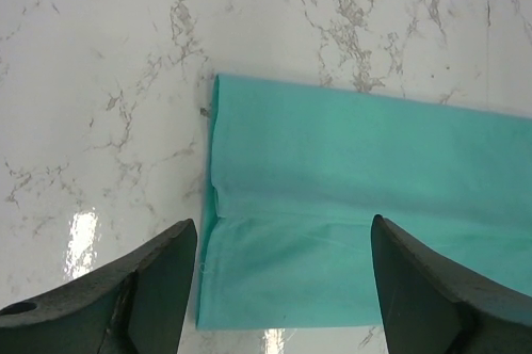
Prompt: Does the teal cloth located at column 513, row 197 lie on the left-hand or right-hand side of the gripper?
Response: right

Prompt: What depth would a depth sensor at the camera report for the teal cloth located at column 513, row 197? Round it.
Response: 44 centimetres

